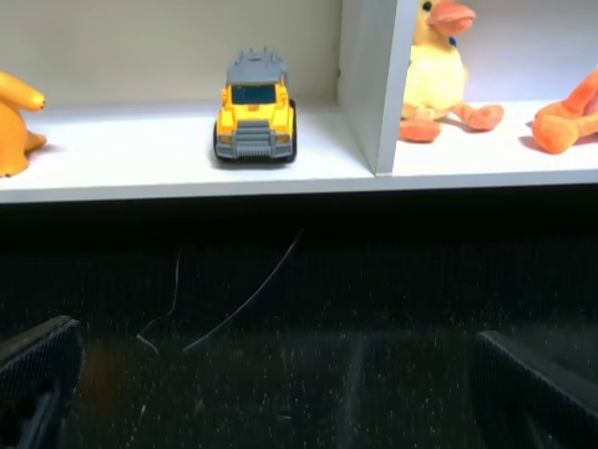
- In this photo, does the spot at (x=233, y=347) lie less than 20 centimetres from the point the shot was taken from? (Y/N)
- N.
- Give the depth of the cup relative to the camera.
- Cup not found.
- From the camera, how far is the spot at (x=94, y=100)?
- 43.5 centimetres.
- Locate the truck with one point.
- (x=257, y=110)
